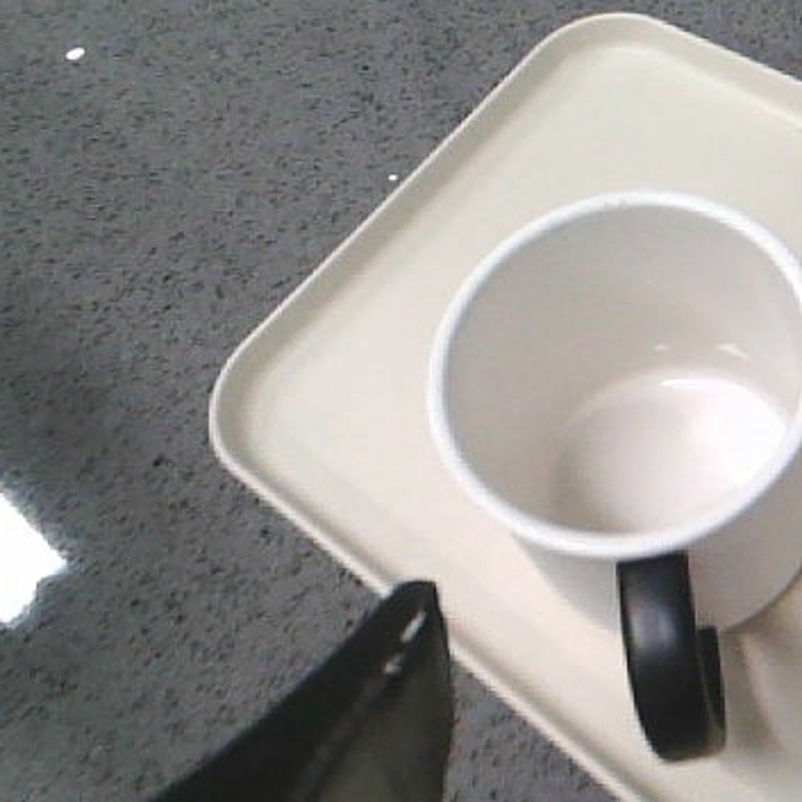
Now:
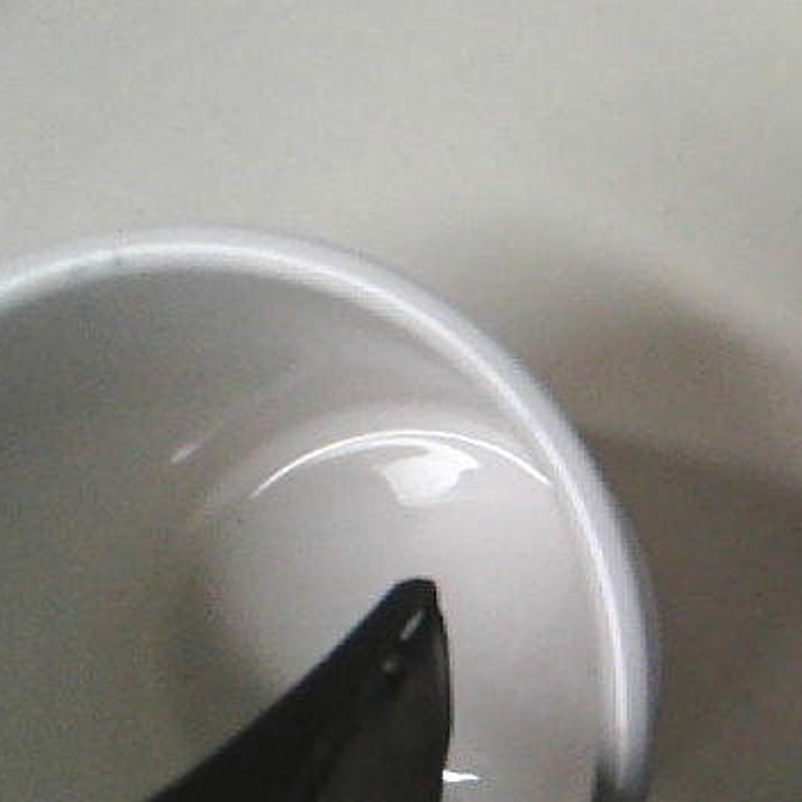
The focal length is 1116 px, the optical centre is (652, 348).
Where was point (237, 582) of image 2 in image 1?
[582, 452]
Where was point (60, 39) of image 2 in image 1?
[514, 194]
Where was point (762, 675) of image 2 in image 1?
out of view
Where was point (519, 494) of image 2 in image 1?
[740, 418]
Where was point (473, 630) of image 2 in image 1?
[709, 484]
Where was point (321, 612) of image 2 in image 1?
[626, 469]
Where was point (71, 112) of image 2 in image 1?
[517, 227]
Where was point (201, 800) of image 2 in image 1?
on the gripper
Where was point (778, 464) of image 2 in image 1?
out of view
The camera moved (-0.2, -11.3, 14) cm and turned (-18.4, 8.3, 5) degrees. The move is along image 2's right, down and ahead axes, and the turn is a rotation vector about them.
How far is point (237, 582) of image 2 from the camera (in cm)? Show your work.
Same point in image 1: (582, 452)
Lens distortion: small
Without the rotation = (582, 452) rotated by (18.4, -8.3, -5) degrees = (406, 101)
Disparity in y = 101 - 582 = -481 px
Pixels from centre = 101 - 348 = -247 px
Depth = (focal length * move down - pixels from centre * move ahead) / disparity = (1116 * (-11.3) - (-247) * 14) / (-481) = (-12610.8 - (-3458)) / (-481) = -9152.8 / (-481) = 19.0 cm
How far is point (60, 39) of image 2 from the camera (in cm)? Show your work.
Same point in image 1: (514, 194)
Lens distortion: small
Without the rotation = (514, 194) rotated by (18.4, -8.3, -5) degrees = (289, -192)
Disparity in y = -192 - 39 = -231 px
Pixels from centre = -192 - 348 = -540 px
Depth = (focal length * move down - pixels from centre * move ahead) / disparity = (1116 * (-11.3) - (-540) * 14) / (-231) = (-12610.8 - (-7560)) / (-231) = -5050.8 / (-231) = 21.9 cm
